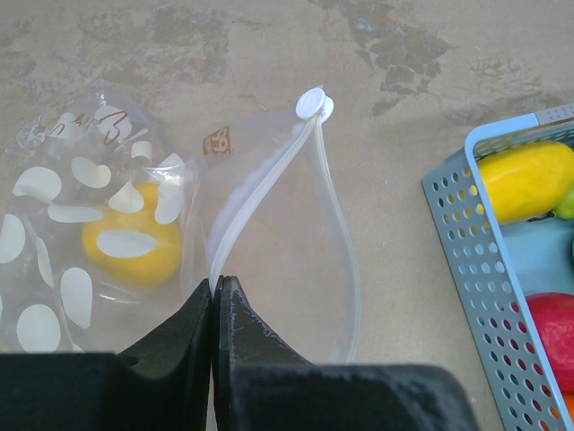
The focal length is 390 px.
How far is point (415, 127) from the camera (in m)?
0.372
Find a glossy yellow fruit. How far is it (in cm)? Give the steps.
Pixel: (527, 172)
Edges: (521, 145), (544, 213)
Apparent size = sqrt((544 - 521)^2 + (213 - 145)^2) = 72 px
Real size ≈ 5.9 cm
Distance = focal length * real size / apparent size = 390 * 5.9 / 72 = 32.0 cm
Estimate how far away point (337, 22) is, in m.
0.387
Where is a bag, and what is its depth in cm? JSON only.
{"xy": [265, 224], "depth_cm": 34.5}
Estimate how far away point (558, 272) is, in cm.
35.3
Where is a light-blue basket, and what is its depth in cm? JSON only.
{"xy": [508, 260], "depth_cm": 26.7}
